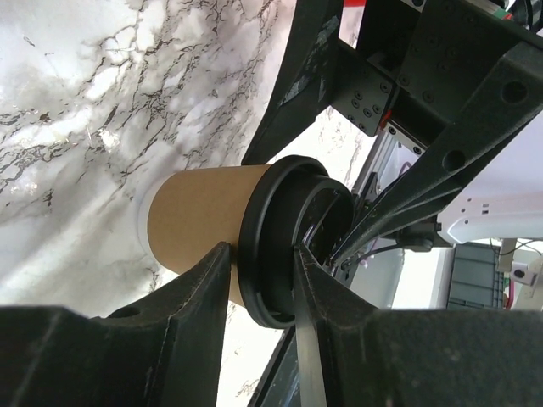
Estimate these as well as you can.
Prompt: What is the true 3D distance from the tan paper cup near (199, 216) to the spot at (228, 43)?
Response: About 0.151 m.

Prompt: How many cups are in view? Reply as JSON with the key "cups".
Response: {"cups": 1}

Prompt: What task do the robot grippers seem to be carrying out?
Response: They seem to be handling the lid of a cup, either fitting it or taking it off.

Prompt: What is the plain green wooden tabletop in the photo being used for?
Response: The tabletop isn't plain green wood; it has a white marble pattern with dark veins, and it is a work surface for the robot.

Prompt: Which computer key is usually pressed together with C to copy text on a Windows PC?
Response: The Ctrl key

Prompt: Out of the black lid near (271, 246) and the spot at (424, 97), which is closer in?
Response: The black lid near (271, 246).

Prompt: I want to know how far the tan paper cup near (199, 216) is from the camera.
Response: About 0.164 m.

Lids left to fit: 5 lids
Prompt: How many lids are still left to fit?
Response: 5 lids

Prompt: Would you say the spot at (405, 86) is behind the spot at (420, 270), depth-wise, from the camera's view?
Response: No.

